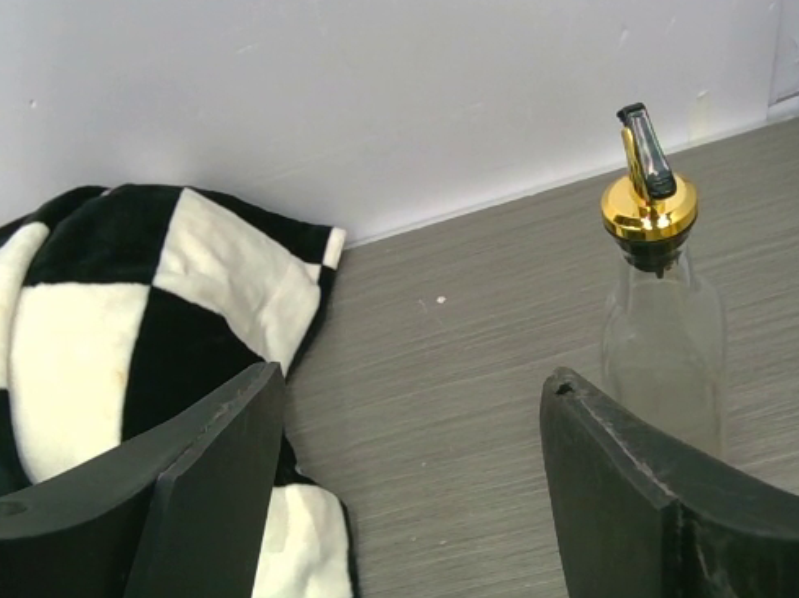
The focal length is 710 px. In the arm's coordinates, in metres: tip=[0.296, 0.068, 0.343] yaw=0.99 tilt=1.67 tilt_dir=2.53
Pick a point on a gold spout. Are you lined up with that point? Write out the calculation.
Gold spout: pixel (648, 199)
Going straight down, the gripper lands: below the picture
Gap right in the picture ≈ 0.071 m
Gap up in the picture ≈ 0.112 m
Picture right, in the arm's axes = (cos(yaw), sin(yaw)) = (cos(0.99), sin(0.99)) = (0.549, 0.836)
Picture up, in the arm's axes = (-sin(yaw), cos(yaw)) = (-0.836, 0.549)
Move = gap right · picture right + gap up · picture up = 0.071 · (0.549, 0.836) + 0.112 · (-0.836, 0.549) = (-0.055, 0.121) m
New position = tip + move = (0.296, 0.068) + (-0.055, 0.121) = (0.241, 0.189) m
Length of the move = √((-0.055)² + 0.121²) = 0.133 m
Lined up (within 0.02 m)? 0.133 ≥ 0.02, so no
